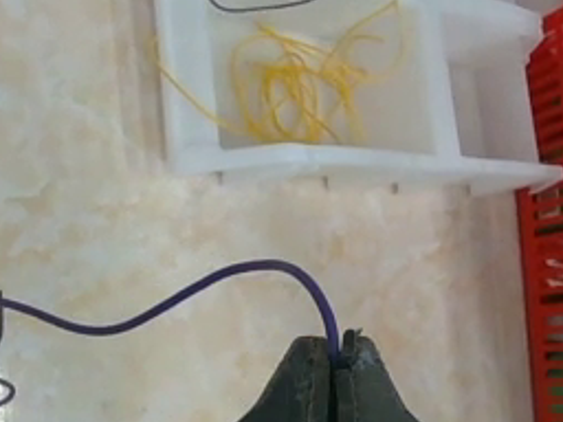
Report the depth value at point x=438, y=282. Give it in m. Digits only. 0.648
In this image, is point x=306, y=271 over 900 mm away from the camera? no
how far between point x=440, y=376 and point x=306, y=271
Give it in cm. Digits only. 15.0
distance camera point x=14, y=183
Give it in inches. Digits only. 17.3
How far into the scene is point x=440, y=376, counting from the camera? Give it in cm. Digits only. 63.0
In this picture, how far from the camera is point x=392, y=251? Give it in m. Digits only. 0.621
